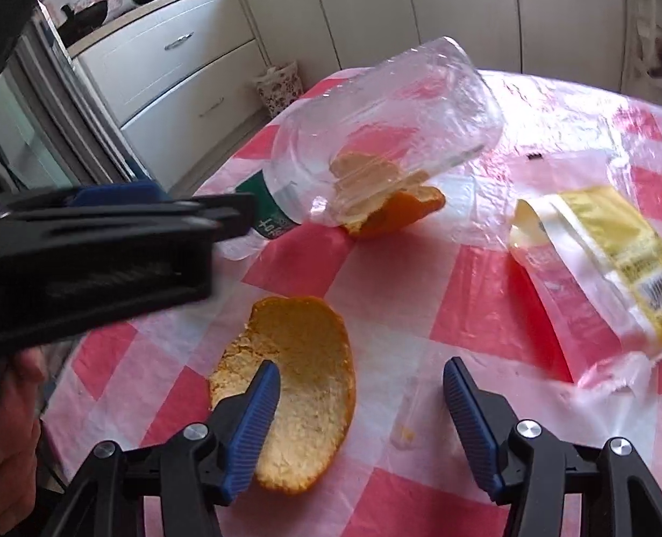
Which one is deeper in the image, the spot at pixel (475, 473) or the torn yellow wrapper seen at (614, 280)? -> torn yellow wrapper seen at (614, 280)
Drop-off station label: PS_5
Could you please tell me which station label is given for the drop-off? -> PS_5
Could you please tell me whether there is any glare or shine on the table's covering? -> Yes, light reflects off the shiny covering, especially toward the far side of the table.
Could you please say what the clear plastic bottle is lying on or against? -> The bottle is lying on the table, resting against a piece of orange peel.
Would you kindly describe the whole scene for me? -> A table with a red-and-white checked covering holds a clear plastic bottle with a green cap, two pieces of orange peel and an opened yellow, white and red packet. Black gripper jaws with blue pads reach in from the bottom edge, with another dark device and part of a hand at the left. White drawers and cabinets stand in the background.
